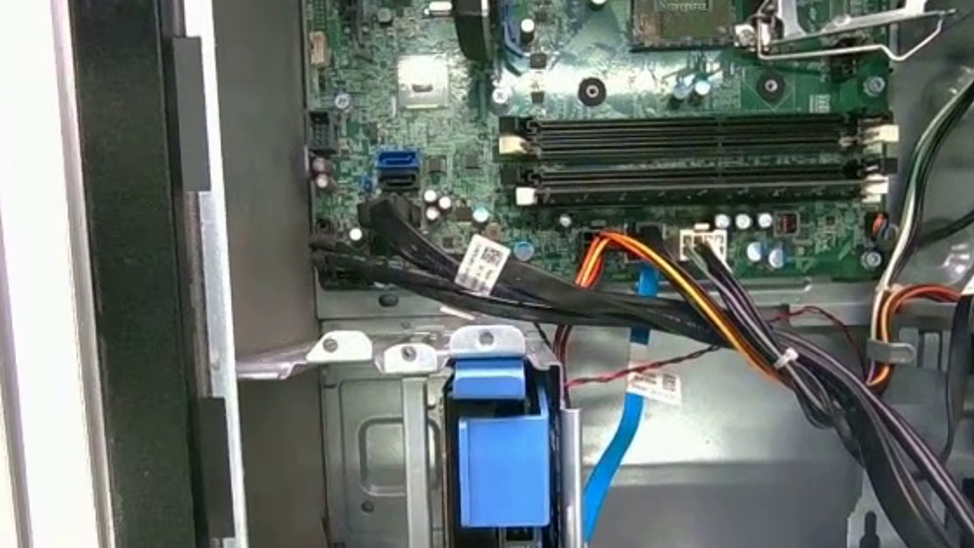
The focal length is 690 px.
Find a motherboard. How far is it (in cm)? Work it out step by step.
Pixel: (552, 91)
Endpoints: (308, 107), (887, 107)
Span in the image = 887 - 308 = 579 px
Physical span ≈ 24.5 cm
Distance from the camera = focal length · physical span / span in the image = 690 · 24.5 / 579 = 29.2 cm
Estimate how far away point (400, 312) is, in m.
0.310
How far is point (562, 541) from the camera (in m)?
0.176
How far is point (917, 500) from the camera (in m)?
0.204
